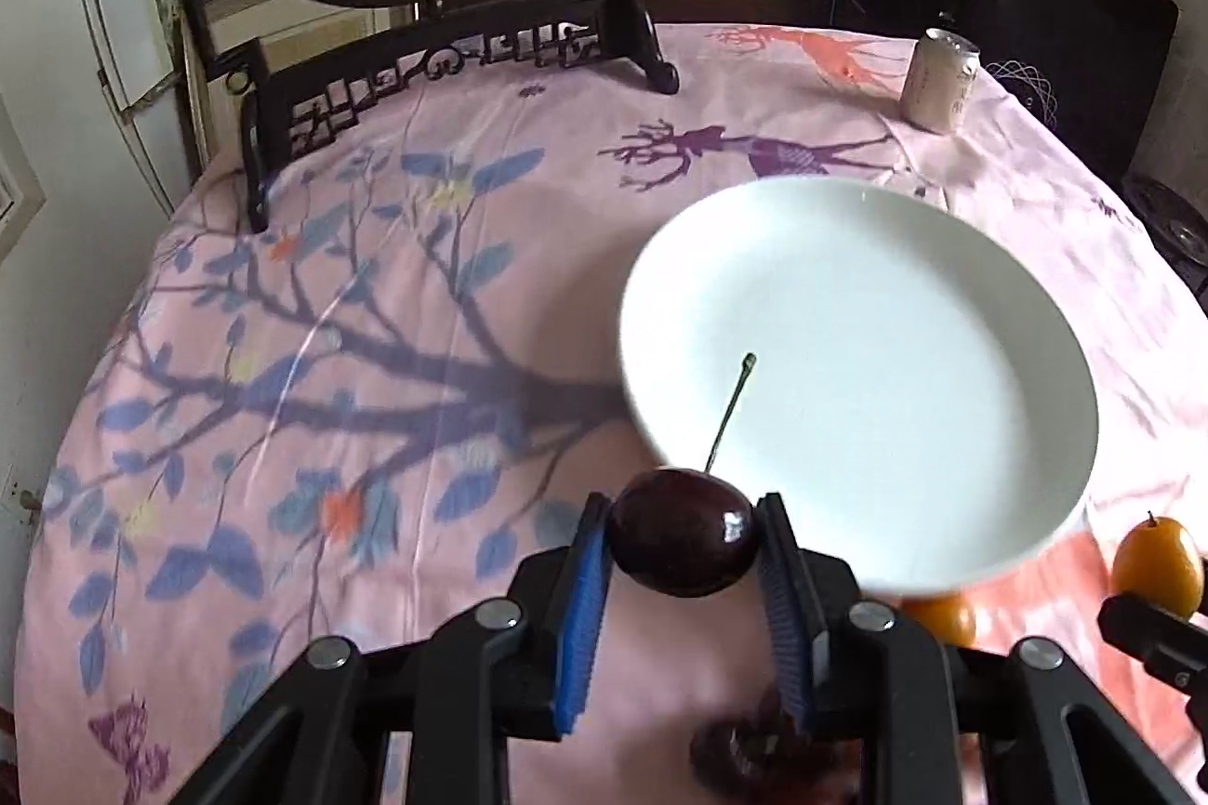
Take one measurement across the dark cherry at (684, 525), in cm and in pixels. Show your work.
Actual size ≈ 2.6 cm
Edges: (684, 469), (684, 598)
Apparent size = 598 - 469 = 129 px
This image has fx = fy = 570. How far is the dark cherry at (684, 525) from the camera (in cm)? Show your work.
Distance = focal length · actual size / apparent size = 570 · 2.6 / 129 = 11.5 cm
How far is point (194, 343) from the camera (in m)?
0.28
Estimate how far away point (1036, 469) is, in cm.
24.4
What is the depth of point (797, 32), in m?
0.60
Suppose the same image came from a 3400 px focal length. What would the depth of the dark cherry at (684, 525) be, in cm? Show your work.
Distance = focal length · actual size / apparent size = 3400 · 2.6 / 129 = 68.5 cm
